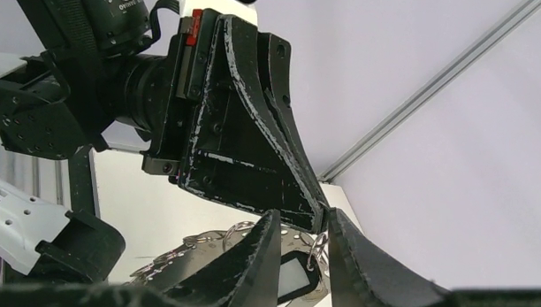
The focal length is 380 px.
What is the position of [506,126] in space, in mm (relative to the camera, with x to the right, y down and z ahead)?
(529, -62, 805)

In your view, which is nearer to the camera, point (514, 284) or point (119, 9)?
point (119, 9)

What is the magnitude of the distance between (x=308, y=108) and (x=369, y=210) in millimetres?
359

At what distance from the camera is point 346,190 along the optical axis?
3.663 ft

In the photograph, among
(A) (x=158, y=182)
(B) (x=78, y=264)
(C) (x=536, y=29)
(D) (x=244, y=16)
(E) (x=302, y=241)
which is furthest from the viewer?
(C) (x=536, y=29)

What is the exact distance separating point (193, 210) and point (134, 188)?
4.39 inches

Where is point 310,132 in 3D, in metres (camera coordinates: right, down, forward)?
(0.104, -0.053, 0.962)

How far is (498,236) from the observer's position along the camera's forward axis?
78.4cm

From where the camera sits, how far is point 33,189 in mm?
579

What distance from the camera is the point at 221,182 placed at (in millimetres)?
221

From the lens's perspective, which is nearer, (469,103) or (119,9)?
(119,9)

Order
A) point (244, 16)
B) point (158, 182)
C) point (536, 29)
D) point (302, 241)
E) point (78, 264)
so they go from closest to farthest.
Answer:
point (302, 241), point (244, 16), point (78, 264), point (158, 182), point (536, 29)

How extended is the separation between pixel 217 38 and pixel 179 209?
0.542 metres

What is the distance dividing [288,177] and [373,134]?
35.23 inches

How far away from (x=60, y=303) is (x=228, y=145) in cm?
18.6

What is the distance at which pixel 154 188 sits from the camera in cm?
71.0

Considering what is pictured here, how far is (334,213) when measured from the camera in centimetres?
13.0

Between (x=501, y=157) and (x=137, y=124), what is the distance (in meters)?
0.811

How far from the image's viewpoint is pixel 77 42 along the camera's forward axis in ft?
0.843

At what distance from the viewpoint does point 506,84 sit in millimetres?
822

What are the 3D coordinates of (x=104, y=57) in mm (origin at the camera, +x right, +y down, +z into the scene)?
(-109, -63, 267)

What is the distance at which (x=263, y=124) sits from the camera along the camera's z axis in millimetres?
201

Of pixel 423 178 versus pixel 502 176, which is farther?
pixel 423 178
